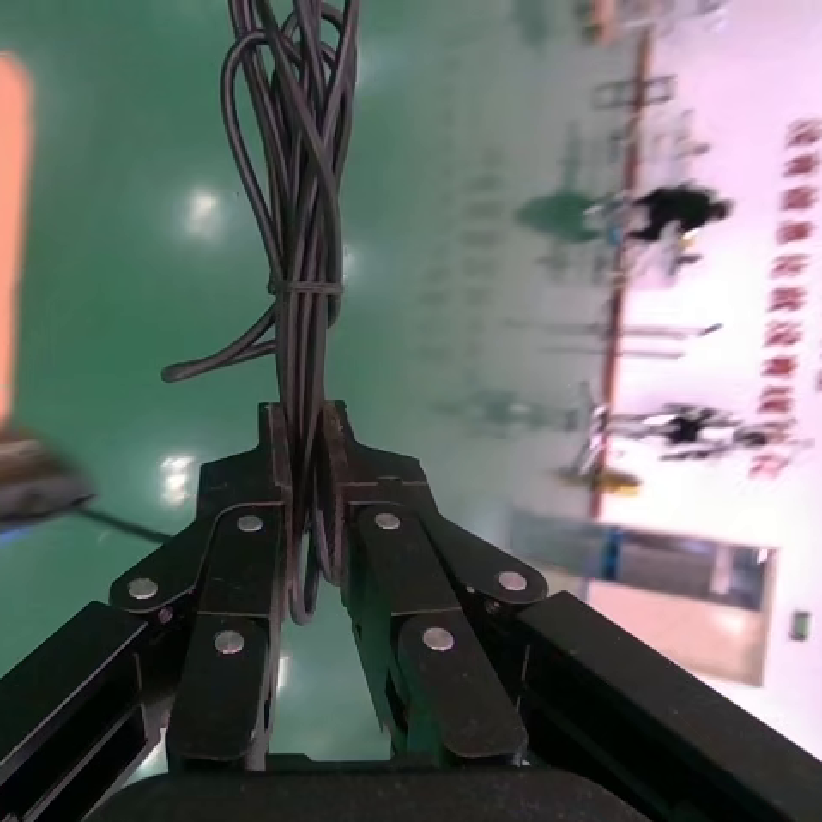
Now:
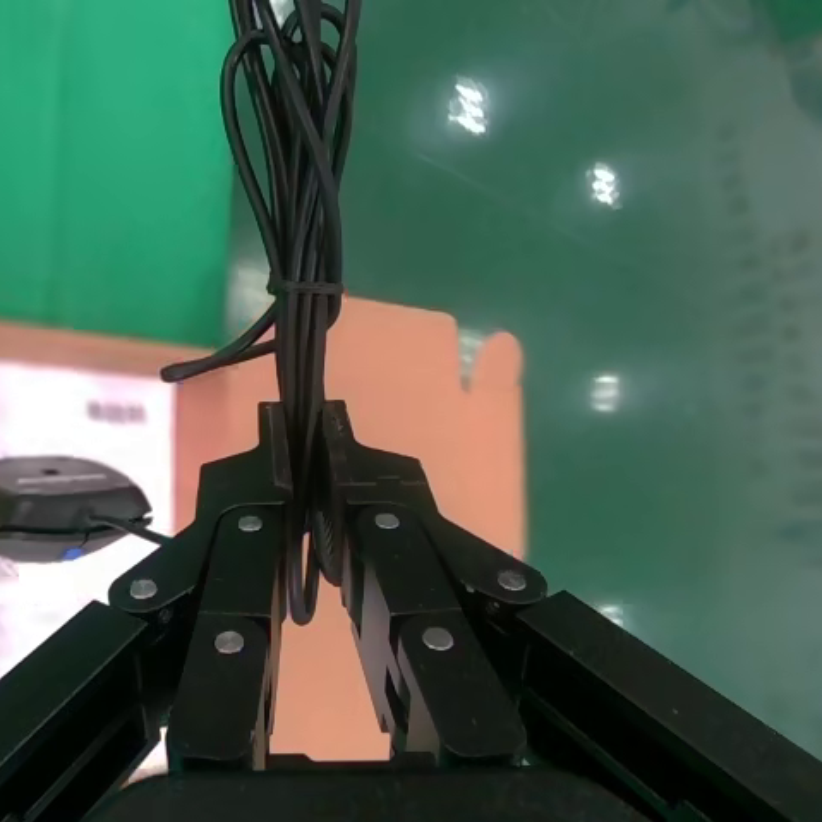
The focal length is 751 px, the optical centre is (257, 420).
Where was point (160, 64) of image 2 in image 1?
out of view
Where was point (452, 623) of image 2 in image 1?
on the gripper
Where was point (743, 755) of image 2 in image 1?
on the gripper
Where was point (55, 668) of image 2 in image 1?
on the gripper
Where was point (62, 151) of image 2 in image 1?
out of view
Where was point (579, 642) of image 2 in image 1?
on the gripper
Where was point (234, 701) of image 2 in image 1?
on the gripper
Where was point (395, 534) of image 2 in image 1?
on the gripper
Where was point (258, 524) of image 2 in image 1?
on the gripper
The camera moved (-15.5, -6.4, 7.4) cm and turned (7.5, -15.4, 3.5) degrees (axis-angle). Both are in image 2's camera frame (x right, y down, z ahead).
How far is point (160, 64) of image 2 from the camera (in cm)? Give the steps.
Same point in image 1: out of view, so can't triangulate
Depth by eye: about 45.1 cm
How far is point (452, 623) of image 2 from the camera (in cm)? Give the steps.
Same point in image 1: it moves with the camera, so can't triangulate
Depth by eye: about 9.1 cm
